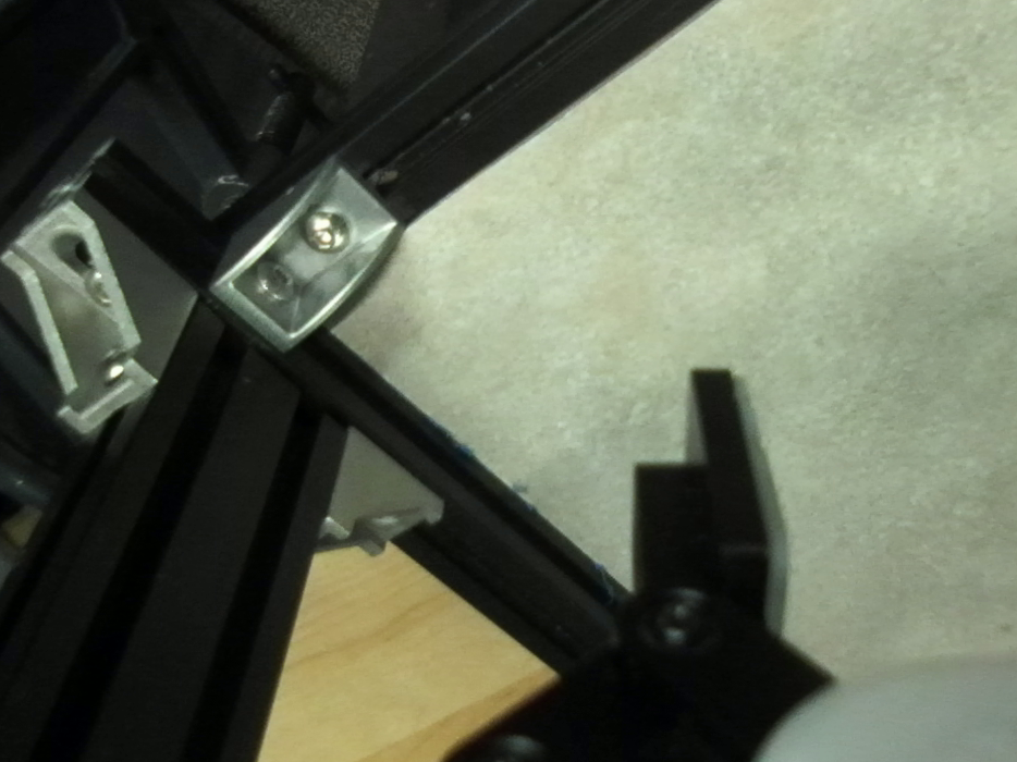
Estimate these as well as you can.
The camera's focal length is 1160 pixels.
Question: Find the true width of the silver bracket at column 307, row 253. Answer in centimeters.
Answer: Maybe 2.3 cm.

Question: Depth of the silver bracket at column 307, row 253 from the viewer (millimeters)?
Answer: Estimated at 226 mm.

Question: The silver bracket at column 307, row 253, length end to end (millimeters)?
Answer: Around 34 mm long.

